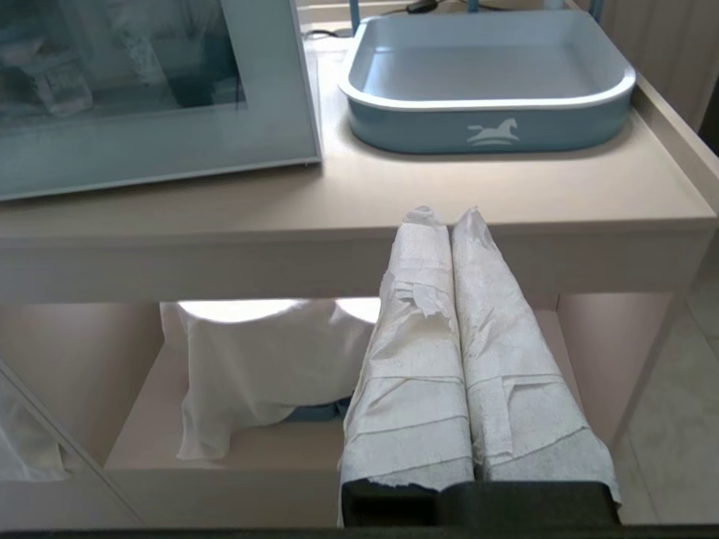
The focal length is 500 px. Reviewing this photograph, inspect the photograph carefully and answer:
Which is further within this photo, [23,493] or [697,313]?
[697,313]

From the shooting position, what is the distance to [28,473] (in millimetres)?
875

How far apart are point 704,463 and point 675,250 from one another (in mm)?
965

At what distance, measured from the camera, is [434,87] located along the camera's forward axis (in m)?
0.703

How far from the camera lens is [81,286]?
56.2 centimetres

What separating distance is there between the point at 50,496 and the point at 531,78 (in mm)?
1054

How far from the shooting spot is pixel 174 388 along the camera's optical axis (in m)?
0.969

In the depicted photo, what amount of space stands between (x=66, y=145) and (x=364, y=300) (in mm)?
400

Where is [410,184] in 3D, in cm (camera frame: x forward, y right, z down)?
(51.8, 5.3, -8.7)

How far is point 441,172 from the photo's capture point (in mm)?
528

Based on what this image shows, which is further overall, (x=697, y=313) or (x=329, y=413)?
(x=697, y=313)

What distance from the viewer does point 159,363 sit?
1.013 metres

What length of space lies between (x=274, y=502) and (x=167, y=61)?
74.6 cm

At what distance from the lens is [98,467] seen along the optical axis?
867mm

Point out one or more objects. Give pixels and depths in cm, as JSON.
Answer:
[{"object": "door", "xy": [138, 155], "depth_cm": 52.7}]

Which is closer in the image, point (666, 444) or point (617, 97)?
point (617, 97)

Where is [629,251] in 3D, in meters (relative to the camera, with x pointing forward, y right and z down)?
(0.466, 0.260, -0.017)

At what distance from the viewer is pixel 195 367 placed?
80.8cm
